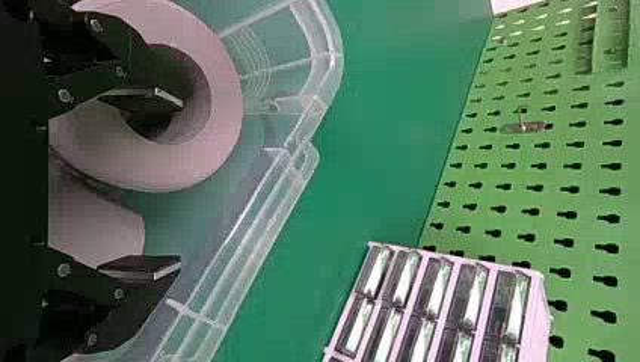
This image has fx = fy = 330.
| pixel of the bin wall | (252, 252) |
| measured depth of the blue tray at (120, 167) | No blue tray in view |
